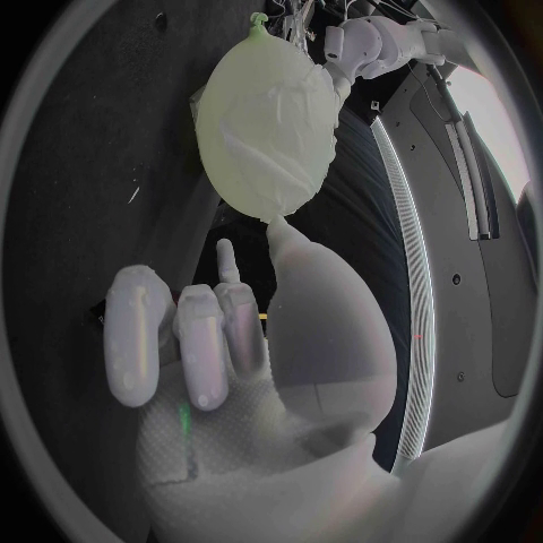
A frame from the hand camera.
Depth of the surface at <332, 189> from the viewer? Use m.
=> 1.000 meters
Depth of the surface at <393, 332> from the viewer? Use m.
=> 0.907 meters
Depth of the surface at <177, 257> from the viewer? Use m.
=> 0.218 meters
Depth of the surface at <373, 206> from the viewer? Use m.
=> 1.125 meters
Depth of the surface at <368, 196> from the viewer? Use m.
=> 1.133 meters
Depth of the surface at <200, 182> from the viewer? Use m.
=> 0.224 meters
